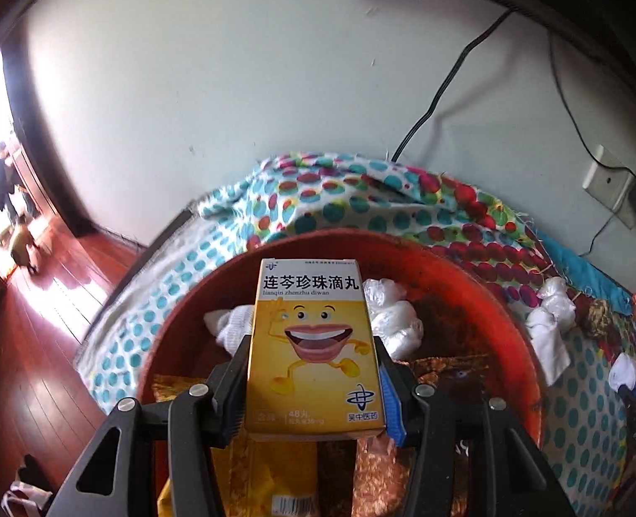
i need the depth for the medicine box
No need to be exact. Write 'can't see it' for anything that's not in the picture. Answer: roughly 9 centimeters
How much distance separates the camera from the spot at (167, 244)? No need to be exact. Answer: roughly 49 centimeters
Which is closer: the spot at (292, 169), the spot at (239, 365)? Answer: the spot at (239, 365)
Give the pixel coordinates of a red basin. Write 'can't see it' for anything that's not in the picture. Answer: (482, 293)
